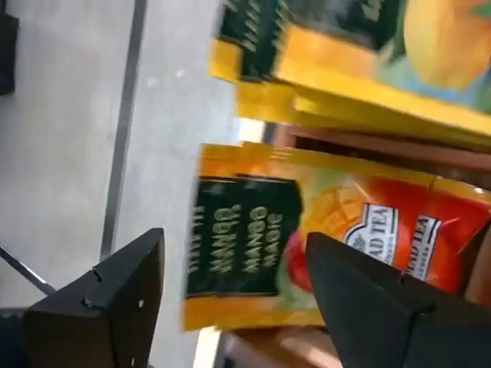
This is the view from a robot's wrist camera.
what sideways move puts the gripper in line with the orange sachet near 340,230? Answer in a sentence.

In the left-right direction, the orange sachet near 340,230 is displaced from the claw by 0.036 meters to the right.

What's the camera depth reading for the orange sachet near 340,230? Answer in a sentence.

The camera's distance to the orange sachet near 340,230 comes out to 0.117 meters.

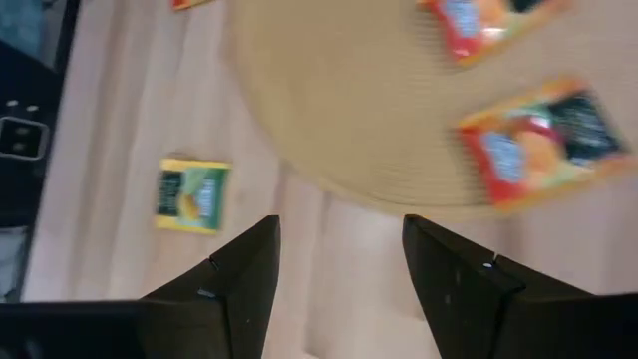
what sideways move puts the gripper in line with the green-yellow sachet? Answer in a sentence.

In the left-right direction, the green-yellow sachet is displaced from the claw by 0.126 meters to the left.

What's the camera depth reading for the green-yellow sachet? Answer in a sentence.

The camera's distance to the green-yellow sachet comes out to 0.301 meters.

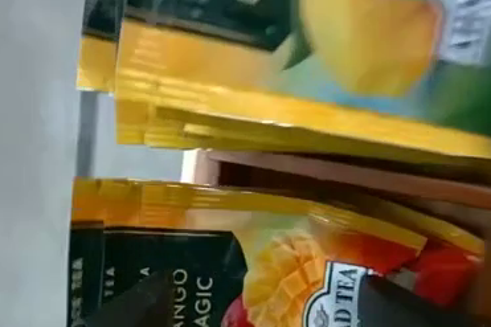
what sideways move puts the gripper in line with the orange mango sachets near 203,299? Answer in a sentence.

In the left-right direction, the orange mango sachets near 203,299 are displaced from the claw by 0.018 meters to the left.

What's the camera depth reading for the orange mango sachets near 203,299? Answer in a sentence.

The camera's distance to the orange mango sachets near 203,299 comes out to 0.106 meters.

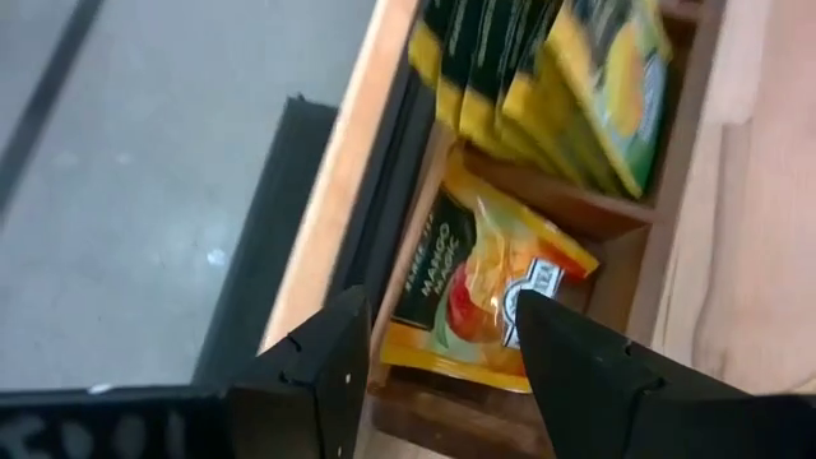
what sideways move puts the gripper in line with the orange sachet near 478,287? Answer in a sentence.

In the left-right direction, the orange sachet near 478,287 is displaced from the claw by 0.013 meters to the right.

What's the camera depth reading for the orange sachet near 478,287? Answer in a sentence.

The camera's distance to the orange sachet near 478,287 comes out to 0.142 meters.

